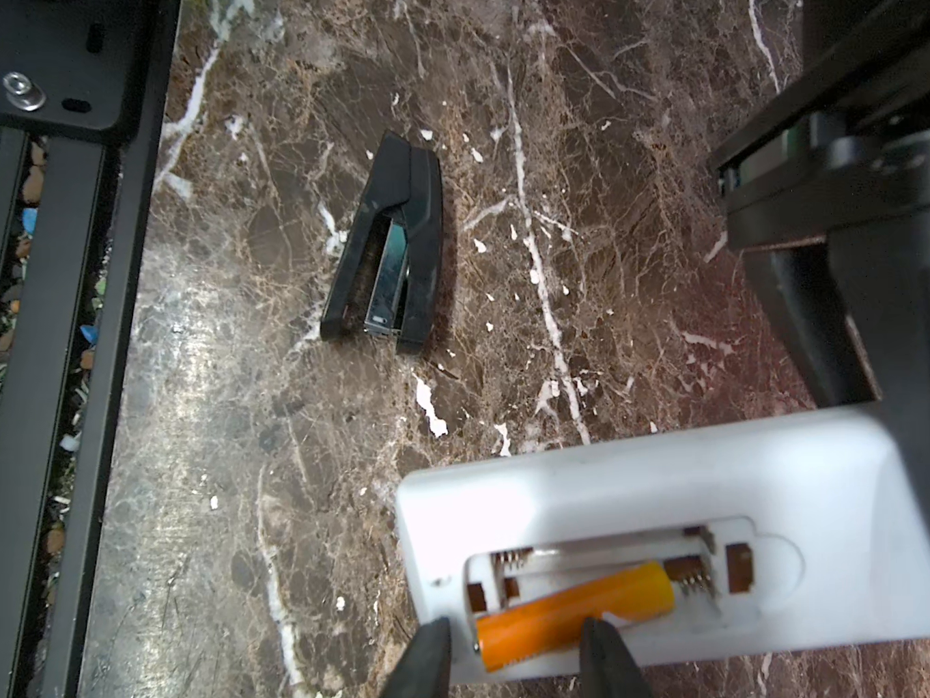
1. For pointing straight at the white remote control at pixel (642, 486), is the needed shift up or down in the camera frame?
Up.
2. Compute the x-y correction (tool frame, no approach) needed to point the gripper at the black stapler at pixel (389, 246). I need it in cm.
Left 5.8cm, then up 4.2cm.
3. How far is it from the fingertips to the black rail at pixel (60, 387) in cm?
22.9cm.
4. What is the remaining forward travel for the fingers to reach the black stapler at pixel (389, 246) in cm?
17.3cm.
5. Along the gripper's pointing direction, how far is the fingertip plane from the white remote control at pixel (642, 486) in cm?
1.4cm.
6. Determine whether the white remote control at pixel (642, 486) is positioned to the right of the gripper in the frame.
Yes.
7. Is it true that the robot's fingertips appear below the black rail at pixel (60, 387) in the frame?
Yes.
